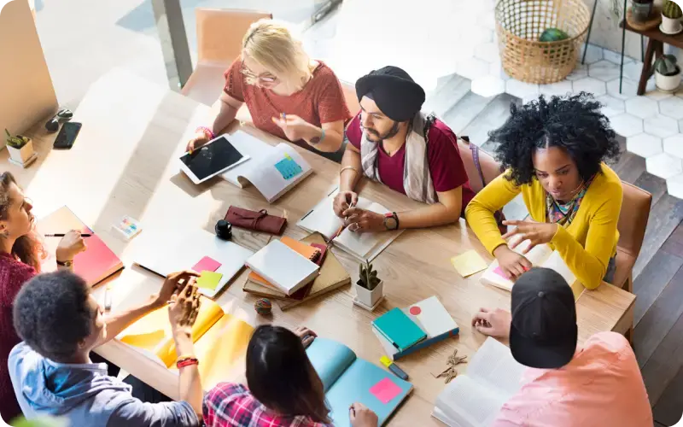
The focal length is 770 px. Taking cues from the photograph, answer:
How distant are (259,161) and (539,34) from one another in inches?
105

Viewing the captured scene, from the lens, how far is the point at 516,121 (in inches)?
104

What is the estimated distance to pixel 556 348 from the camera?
1996 millimetres

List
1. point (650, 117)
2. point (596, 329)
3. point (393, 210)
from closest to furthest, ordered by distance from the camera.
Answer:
point (596, 329), point (393, 210), point (650, 117)

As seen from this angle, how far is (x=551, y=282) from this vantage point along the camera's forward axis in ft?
6.61

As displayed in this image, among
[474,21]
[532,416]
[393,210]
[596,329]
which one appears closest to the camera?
[532,416]

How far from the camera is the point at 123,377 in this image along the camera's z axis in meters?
3.33

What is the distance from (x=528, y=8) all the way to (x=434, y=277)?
2937 millimetres

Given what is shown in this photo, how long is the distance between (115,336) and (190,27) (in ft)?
9.89

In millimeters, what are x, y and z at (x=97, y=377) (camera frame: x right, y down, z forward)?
(-712, 478, 2242)

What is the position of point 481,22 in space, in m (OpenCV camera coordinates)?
(0.99, -1.35, 5.43)

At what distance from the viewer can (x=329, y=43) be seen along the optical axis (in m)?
5.34

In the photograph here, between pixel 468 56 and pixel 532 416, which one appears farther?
pixel 468 56

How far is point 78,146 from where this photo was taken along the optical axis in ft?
11.1

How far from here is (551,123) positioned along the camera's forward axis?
255 centimetres

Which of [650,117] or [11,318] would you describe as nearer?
[11,318]

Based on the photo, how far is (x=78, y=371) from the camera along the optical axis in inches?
87.2

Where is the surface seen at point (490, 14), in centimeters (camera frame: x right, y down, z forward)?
(106, -142, 548)

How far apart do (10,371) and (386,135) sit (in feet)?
4.97

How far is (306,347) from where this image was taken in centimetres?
246

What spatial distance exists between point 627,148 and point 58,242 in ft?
10.1

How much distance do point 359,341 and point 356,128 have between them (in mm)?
972

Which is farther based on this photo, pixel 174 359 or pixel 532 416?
pixel 174 359
